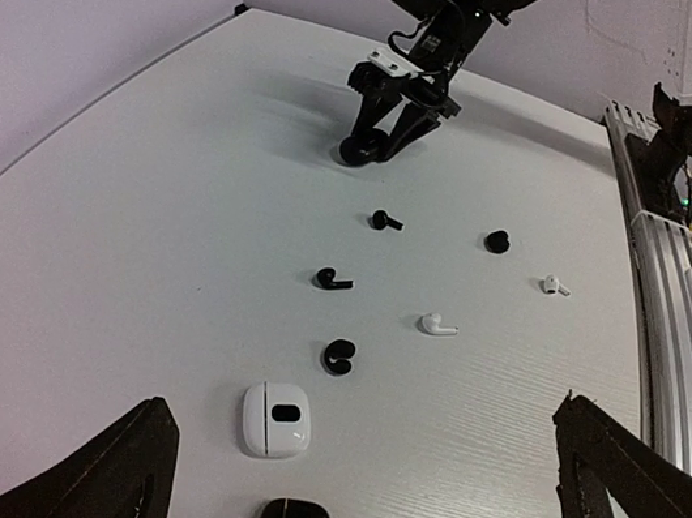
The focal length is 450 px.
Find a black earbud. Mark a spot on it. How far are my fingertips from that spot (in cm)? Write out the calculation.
Where the fingertips would meet: pixel (362, 433), depth ≈ 9.3 cm
Black earbud: pixel (340, 351), depth ≈ 32.6 cm
Ahead = object depth - fingertip depth = 32.6 - 9.3 = 23.3 cm
Right of the fingertips ≈ -1.7 cm
Down from the fingertips ≈ 6.0 cm
Straight-line distance = sqrt(ahead^2 + right^2 + down^2) = sqrt(23.3^2 + (-1.7)^2 + 6.0^2) = 24.1 cm
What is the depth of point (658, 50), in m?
0.63
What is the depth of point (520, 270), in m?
0.42
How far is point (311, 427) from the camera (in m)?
0.28
